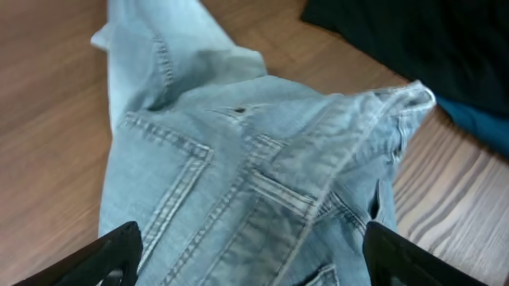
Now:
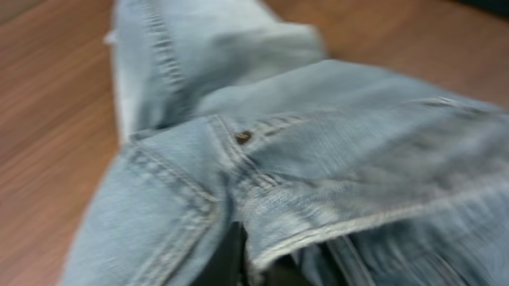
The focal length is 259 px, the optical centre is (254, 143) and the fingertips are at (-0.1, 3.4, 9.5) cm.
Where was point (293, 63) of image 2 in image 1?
[246, 76]
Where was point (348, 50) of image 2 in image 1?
[280, 70]
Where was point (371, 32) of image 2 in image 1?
[296, 60]
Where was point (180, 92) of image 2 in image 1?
[169, 87]
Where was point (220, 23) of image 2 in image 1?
[201, 42]
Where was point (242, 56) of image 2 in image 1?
[214, 66]
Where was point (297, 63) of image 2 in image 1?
[249, 75]
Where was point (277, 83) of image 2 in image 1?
[237, 87]
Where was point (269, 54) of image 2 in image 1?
[231, 67]
